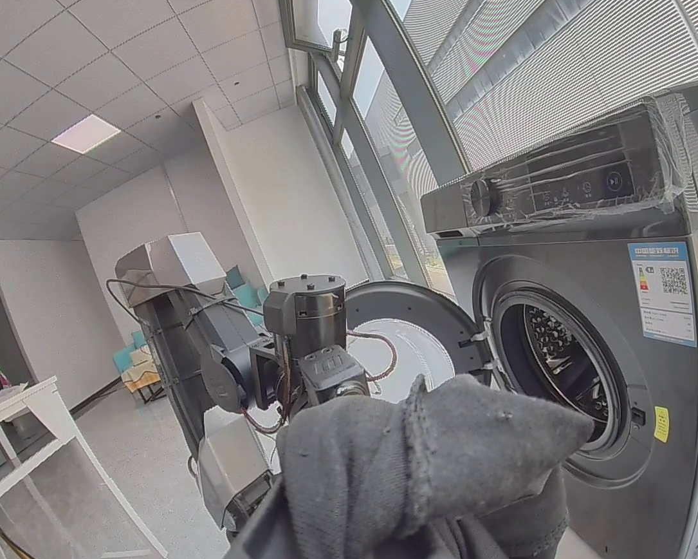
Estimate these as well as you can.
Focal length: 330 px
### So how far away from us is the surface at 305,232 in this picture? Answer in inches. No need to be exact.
183 in

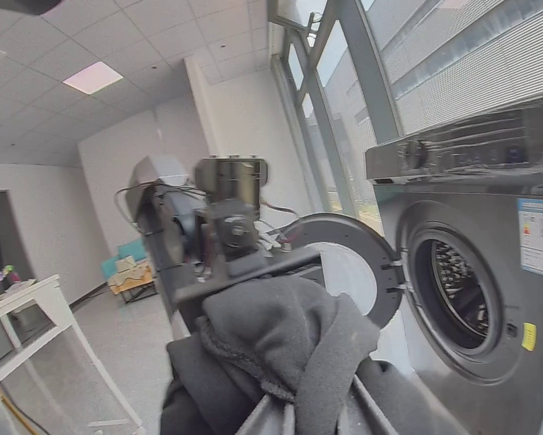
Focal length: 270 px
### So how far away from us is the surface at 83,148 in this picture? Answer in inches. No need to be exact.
192 in

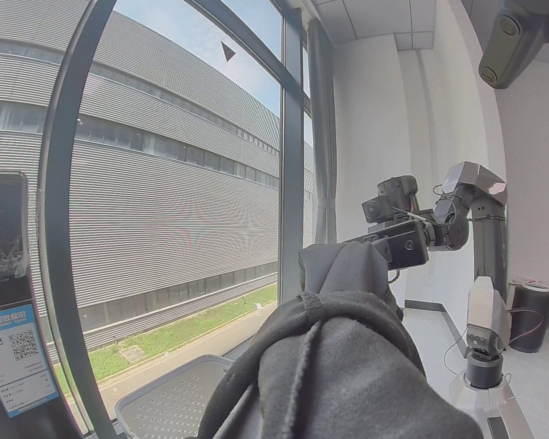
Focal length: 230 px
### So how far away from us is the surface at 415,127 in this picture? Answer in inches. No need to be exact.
78 in

